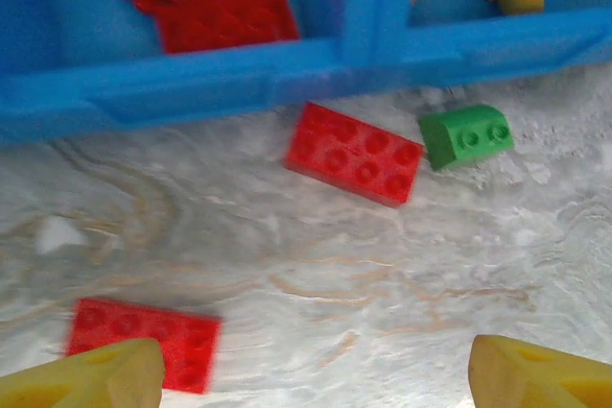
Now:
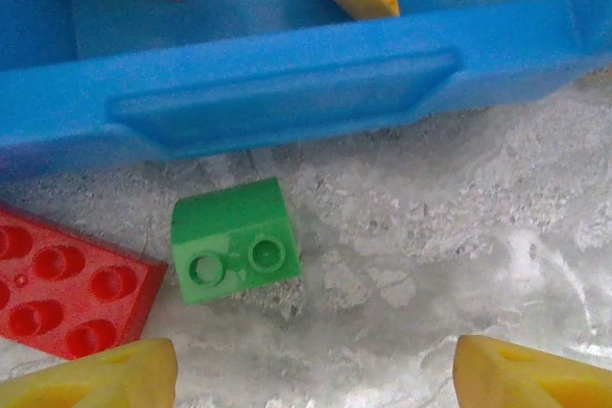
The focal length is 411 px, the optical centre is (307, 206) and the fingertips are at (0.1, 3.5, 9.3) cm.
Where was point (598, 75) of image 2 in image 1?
out of view
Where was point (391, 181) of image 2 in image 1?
[531, 111]
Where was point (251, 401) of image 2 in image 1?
[463, 235]
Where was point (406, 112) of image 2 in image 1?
[558, 64]
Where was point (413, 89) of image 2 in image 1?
[573, 48]
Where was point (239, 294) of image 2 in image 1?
[453, 173]
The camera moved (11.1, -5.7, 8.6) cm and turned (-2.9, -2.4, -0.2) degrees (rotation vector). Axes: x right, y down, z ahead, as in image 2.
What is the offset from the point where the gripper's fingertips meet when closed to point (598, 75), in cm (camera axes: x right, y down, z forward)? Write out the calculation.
In image 1: out of view, so can't triangulate
Estimated depth ≈ 14.8 cm
Right of the camera = (x − centre x) × depth / focal length = (598 − 307) × 14.8 / 411 = 10.5 cm
Down from the camera = (y − centre y) × depth / focal length = (75 − 206) × 14.8 / 411 = -4.7 cm
From the fingertips = (right, down, depth) − fingertips = (10.5, -4.7, 14.8) − (0.1, 3.5, 9.3) = (10.4, -8.2, 5.5) cm
Would the fingertips close on that exact spot? no
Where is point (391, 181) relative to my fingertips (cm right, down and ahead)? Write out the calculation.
In image 1: (531, 111)
Lens distortion: small
Corrected for the turn = (531, 111) rotated by (2.9, 2.4, 0.2) degrees = (557, 87)
Disparity in x = 557 − 391 = 166 px
Pixels from centre = 557 − 307 = 250 px
Depth = (focal length × move right − pixels from centre × move ahead) / disparity = (411 × 11.1 − 250 × 8.6) / 166 = (4562.1 − 2150) / 166 = 2412.1 / 166 = 14.5 cm
Right of the camera = (x − centre x) × depth / focal length = (391 − 307) × 14.5 / 411 = 3.0 cm
Down from the camera = (y − centre y) × depth / focal length = (181 − 206) × 14.5 / 411 = -0.9 cm
From the fingertips = (right, down, depth) − fingertips = (3.0, -0.9, 14.5) − (0.1, 3.5, 9.3) = (2.9, -4.4, 5.2) cm
Would the fingertips close on that exact spot? no
